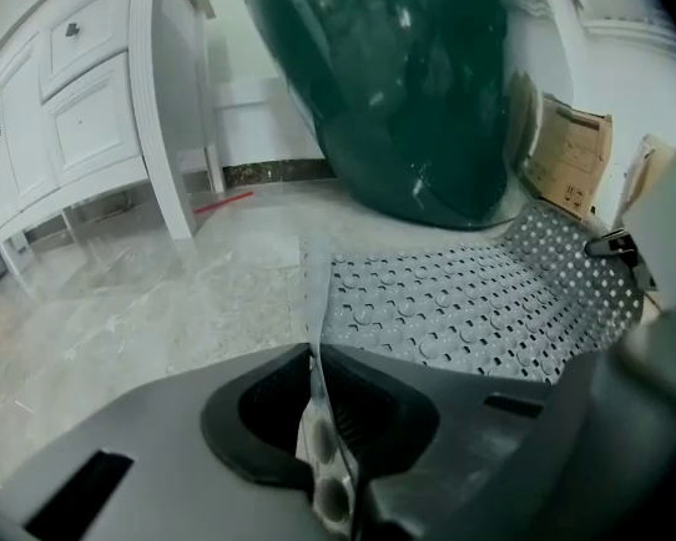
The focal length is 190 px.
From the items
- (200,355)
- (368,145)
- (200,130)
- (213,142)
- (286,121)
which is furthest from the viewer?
(286,121)

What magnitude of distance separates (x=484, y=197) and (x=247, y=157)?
812 mm

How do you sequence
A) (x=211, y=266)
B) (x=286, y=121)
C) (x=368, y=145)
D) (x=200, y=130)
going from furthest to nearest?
(x=286, y=121) → (x=200, y=130) → (x=368, y=145) → (x=211, y=266)

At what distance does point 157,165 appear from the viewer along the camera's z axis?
23.2 cm

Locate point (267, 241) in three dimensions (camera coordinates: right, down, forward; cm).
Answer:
(-13.6, -5.6, 34.5)

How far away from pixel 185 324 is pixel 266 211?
369mm

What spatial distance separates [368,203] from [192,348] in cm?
48.1

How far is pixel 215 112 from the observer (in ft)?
1.601

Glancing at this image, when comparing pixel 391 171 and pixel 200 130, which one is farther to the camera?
pixel 200 130

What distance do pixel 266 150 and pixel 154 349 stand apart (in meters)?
0.771

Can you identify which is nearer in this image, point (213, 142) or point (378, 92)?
point (378, 92)

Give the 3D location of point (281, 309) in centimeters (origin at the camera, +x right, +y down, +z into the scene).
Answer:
(-6.8, 4.9, 22.0)

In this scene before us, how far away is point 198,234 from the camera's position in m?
0.359

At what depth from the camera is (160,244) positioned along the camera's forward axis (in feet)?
1.042

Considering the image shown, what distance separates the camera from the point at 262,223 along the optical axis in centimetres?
40.9

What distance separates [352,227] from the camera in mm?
404

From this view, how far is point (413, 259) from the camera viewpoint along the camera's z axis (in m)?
0.305

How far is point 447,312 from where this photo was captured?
222mm

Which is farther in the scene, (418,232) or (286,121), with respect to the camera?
(286,121)

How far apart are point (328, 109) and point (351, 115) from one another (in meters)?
0.052

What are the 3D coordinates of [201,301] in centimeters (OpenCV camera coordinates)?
(-18.3, 4.5, 21.7)

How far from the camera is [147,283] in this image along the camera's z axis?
226 mm

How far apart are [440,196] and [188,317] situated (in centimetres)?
49.7
